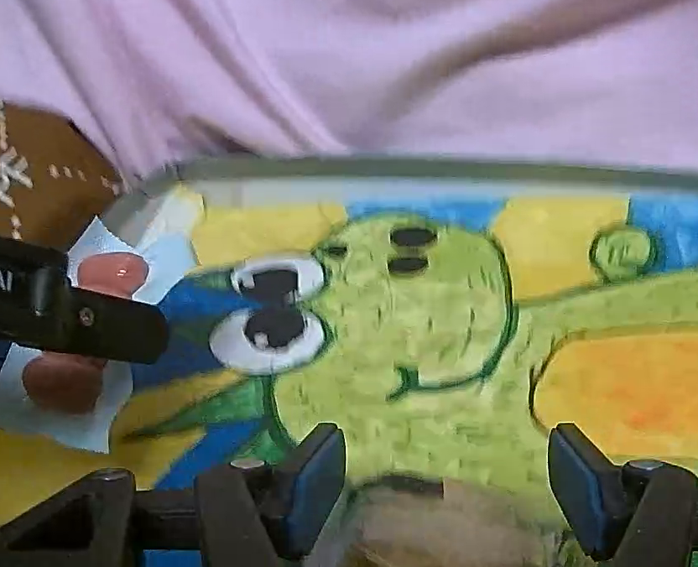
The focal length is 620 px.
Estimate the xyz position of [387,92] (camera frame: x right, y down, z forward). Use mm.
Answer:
(19, -103, 328)

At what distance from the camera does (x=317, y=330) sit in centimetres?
27.6

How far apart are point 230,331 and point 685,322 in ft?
0.67

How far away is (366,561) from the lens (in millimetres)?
149

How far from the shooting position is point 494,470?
0.655 feet

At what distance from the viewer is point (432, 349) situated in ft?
0.83

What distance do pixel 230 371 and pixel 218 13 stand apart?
0.20 m

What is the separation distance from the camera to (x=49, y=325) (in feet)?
0.46

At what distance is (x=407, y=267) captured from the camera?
0.30 metres

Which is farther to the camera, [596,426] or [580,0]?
[580,0]

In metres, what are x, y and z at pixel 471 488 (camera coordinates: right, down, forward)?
(0.033, 0.058, 0.167)

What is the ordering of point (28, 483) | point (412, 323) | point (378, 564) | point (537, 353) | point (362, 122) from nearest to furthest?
point (378, 564), point (28, 483), point (537, 353), point (412, 323), point (362, 122)

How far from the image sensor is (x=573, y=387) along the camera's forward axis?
0.22 metres

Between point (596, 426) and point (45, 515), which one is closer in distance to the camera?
point (45, 515)

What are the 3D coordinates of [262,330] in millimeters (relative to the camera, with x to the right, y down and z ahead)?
(-40, 21, 282)

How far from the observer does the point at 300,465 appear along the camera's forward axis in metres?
0.11

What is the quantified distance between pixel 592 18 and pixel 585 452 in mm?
268

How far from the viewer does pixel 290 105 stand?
13.49 inches

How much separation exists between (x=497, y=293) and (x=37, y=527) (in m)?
0.23

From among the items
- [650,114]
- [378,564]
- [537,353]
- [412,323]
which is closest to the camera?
[378,564]

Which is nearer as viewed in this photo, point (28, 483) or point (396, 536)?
point (396, 536)

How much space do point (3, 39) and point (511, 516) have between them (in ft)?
1.40
